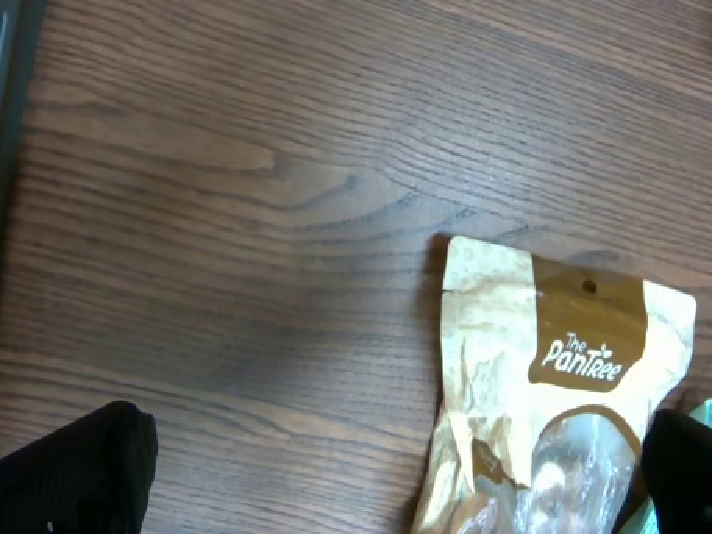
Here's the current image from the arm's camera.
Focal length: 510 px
1. Q: lateral offset of the tan Pantree pouch at pixel (569, 336) from the end effector's fingertips.
Probably 0.082 m right.
2. Tell me whether the jaws would still fall short of the tan Pantree pouch at pixel (569, 336) once pushed 0.069 m along their axis. (yes/no)
Yes.
